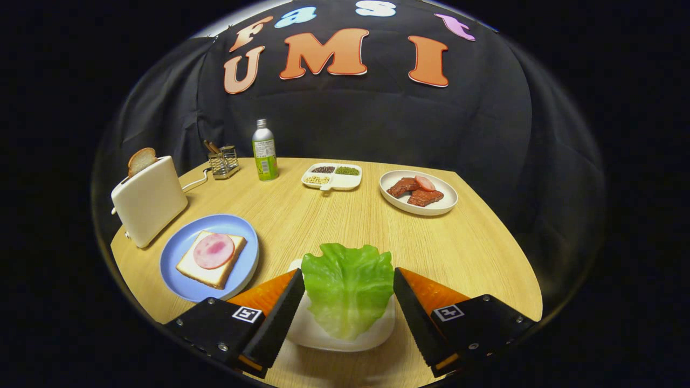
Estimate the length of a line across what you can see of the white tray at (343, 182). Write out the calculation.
Real span ≈ 17.2 cm
Edge pixels: (302, 176), (361, 176)
Span in pixels = 361 - 302 = 59 px
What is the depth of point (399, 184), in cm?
45.2
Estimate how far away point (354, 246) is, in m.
0.285
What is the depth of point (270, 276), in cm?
21.8
